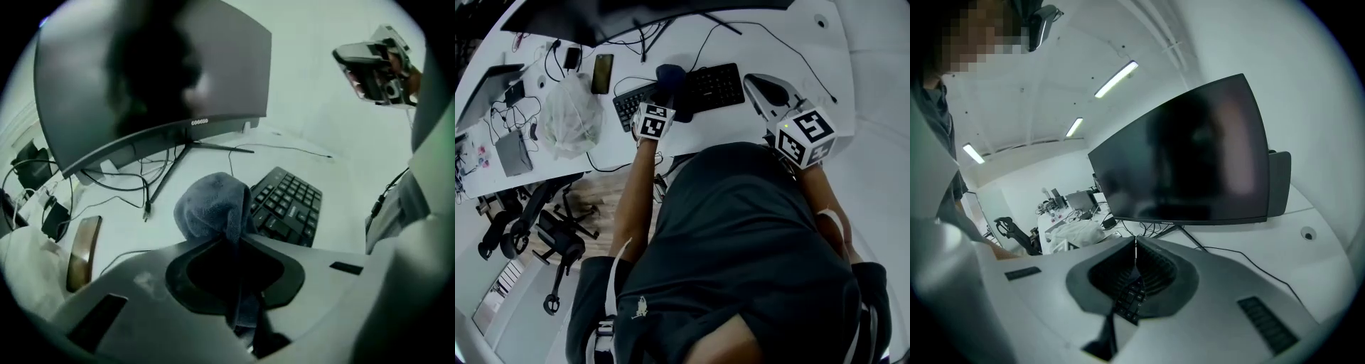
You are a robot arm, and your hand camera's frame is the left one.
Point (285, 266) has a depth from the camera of 49mm.
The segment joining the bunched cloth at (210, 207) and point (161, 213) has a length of 120mm.
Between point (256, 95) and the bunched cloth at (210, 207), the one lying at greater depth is point (256, 95).
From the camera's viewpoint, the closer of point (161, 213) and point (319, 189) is point (161, 213).
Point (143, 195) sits 189mm from the camera.
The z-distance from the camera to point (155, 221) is 152mm.
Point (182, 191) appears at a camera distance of 206mm.
